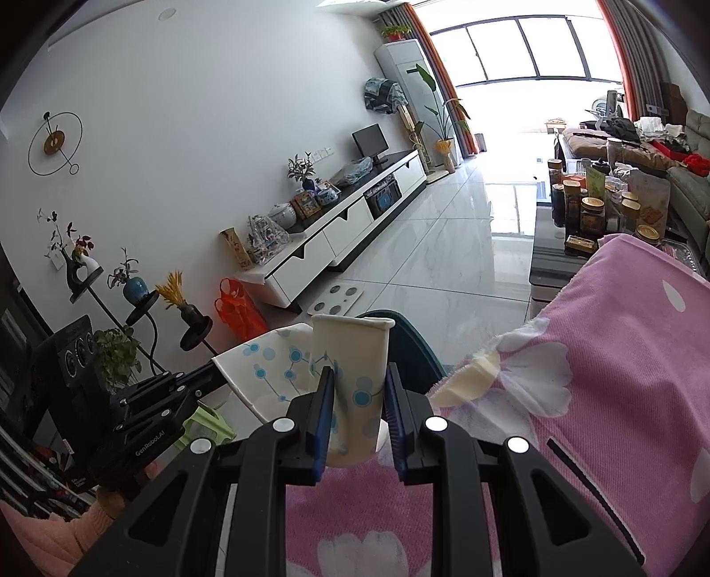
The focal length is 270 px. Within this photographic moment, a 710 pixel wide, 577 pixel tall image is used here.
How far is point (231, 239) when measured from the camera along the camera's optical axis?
62.23 inches

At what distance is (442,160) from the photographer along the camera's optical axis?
277.8 cm

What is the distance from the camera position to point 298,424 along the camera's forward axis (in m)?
0.08

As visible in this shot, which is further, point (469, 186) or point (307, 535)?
point (469, 186)

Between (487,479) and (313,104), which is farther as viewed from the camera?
(313,104)

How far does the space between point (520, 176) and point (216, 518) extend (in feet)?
9.67

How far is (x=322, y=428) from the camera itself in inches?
3.25

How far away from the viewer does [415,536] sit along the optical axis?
0.356 ft

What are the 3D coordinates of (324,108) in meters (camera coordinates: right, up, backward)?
(-0.304, 1.804, -1.992)

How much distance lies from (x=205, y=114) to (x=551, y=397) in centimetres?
217.4

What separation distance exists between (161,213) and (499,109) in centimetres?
459.2

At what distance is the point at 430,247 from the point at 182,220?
5.357 ft

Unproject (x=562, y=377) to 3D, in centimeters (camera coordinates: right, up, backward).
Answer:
(13.4, -4.6, -13.7)

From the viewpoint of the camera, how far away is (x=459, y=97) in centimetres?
247.4

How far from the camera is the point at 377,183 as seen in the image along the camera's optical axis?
206.1 centimetres

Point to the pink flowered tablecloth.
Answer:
(621, 355)

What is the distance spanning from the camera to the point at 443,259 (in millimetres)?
1592
